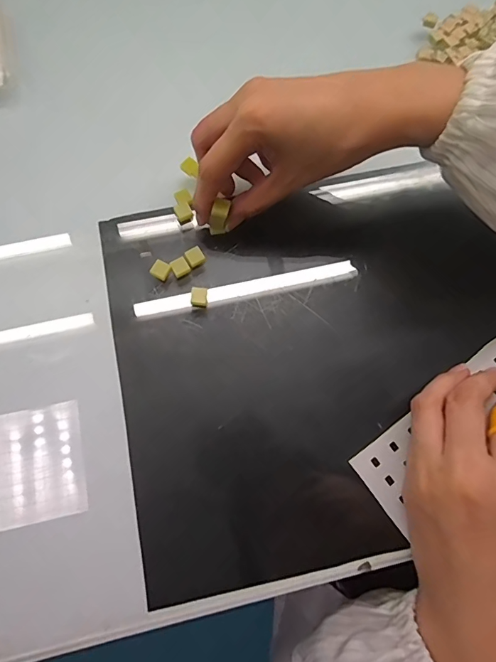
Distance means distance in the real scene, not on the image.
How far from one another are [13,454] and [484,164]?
2.554m

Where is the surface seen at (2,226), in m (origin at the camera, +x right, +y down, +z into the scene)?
(-0.588, -0.251, 0.958)

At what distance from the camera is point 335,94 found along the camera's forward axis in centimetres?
22.3

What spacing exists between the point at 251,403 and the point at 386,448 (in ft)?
1.031

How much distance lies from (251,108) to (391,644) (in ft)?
0.952

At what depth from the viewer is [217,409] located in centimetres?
55.2

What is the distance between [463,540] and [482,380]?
0.279ft

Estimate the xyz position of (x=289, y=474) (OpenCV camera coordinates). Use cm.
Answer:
(4.9, 17.6, 54.3)

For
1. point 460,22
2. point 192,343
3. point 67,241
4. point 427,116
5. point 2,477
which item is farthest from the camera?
point 2,477

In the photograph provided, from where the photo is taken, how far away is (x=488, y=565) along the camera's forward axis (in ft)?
0.674

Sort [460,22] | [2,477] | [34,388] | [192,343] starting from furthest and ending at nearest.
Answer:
[34,388] → [2,477] → [192,343] → [460,22]

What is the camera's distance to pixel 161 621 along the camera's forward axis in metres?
0.225

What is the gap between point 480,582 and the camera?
20.7 cm

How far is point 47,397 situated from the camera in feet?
7.822

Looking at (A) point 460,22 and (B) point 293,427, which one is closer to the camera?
(A) point 460,22

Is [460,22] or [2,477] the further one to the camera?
[2,477]

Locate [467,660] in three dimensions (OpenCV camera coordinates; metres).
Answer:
(0.101, 0.152, 0.215)

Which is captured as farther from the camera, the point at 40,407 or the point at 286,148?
the point at 40,407

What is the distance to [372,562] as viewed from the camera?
0.246 meters

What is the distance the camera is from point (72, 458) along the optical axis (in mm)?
2467

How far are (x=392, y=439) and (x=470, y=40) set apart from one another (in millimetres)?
327

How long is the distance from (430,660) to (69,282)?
3.259ft

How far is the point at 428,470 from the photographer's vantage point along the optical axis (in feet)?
0.735
